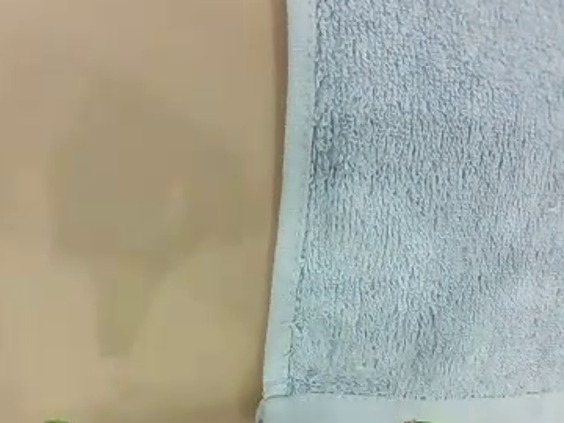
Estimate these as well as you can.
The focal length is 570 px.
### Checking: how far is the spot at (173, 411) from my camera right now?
The depth is 16.2 cm.

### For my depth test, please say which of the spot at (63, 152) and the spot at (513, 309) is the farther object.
the spot at (513, 309)

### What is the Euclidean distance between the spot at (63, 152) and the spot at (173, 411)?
Roughly 8.3 cm in a straight line.

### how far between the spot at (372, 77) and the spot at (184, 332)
Around 8.7 cm.

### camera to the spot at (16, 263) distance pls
Close to 14.6 cm.

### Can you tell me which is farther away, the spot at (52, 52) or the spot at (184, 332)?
The spot at (184, 332), I'd say.

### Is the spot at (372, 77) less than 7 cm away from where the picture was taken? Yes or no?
no

